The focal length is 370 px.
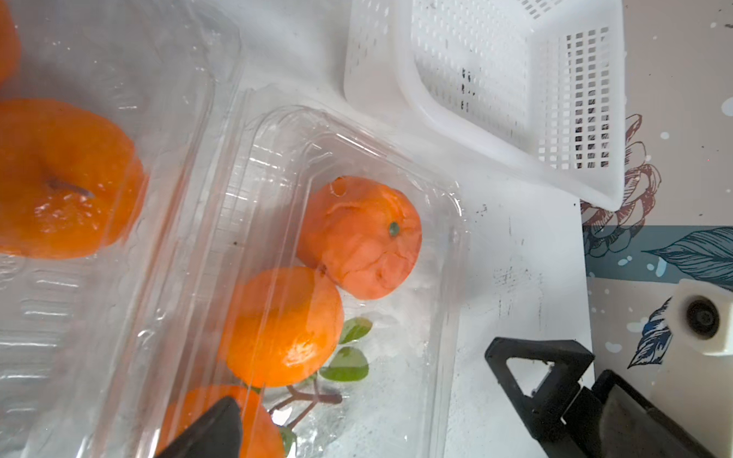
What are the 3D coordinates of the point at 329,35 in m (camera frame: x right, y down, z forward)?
(-0.026, -0.134, 0.268)

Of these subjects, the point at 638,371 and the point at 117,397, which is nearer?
the point at 117,397

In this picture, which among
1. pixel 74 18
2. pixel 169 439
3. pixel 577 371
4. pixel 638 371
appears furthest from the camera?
pixel 638 371

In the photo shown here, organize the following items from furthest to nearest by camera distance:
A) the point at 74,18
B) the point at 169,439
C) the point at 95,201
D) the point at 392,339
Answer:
1. the point at 392,339
2. the point at 169,439
3. the point at 74,18
4. the point at 95,201

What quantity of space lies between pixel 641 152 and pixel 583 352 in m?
0.45

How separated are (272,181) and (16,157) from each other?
0.380ft

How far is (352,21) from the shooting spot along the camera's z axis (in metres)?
0.27

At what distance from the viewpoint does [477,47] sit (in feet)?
1.24

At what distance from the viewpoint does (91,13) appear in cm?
19.0

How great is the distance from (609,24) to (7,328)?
54.9 centimetres

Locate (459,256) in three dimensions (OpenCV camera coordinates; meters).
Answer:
(0.094, 0.025, 0.358)

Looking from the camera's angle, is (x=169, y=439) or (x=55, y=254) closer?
(x=55, y=254)

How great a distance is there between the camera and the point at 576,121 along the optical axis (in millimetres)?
403

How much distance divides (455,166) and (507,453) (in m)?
0.30

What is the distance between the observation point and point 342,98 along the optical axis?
0.28 m

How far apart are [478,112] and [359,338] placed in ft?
0.82

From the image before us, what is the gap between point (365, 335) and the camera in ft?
0.94

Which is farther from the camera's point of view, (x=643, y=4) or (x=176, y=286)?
(x=643, y=4)

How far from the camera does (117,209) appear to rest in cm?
17.2

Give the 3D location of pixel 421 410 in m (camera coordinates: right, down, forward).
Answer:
(0.050, 0.146, 0.323)

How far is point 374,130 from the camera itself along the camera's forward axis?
0.963 feet

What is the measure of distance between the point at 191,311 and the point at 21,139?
104 mm

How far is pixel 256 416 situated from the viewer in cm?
19.2
